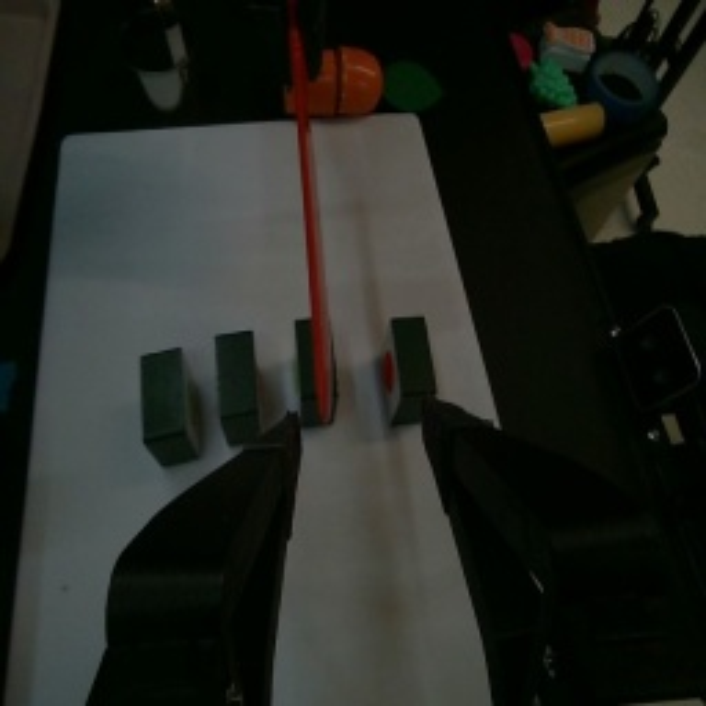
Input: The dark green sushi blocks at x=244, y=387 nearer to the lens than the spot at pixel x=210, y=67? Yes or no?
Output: yes
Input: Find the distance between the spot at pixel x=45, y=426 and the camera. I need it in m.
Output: Looks like 0.223 m.
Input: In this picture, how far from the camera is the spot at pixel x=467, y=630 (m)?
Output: About 0.201 m from the camera.
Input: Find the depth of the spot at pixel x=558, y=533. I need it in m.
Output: Maybe 0.074 m.
